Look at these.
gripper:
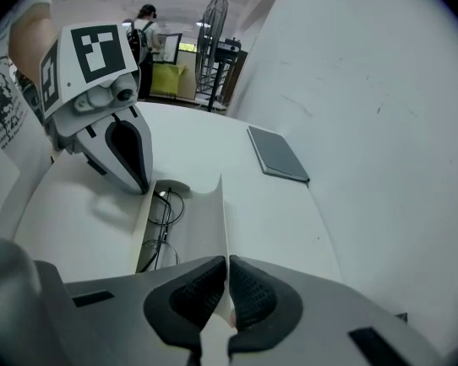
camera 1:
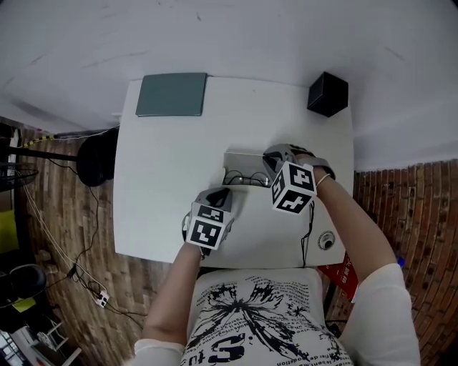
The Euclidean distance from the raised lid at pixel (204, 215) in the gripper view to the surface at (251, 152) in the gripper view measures 23 centimeters.
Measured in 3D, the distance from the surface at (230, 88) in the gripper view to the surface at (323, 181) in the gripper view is 312 centimeters.
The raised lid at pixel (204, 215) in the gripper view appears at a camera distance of 18 centimeters.
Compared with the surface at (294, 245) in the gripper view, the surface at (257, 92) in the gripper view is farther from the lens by 58 centimeters.
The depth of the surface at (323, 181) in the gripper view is 29 centimeters.
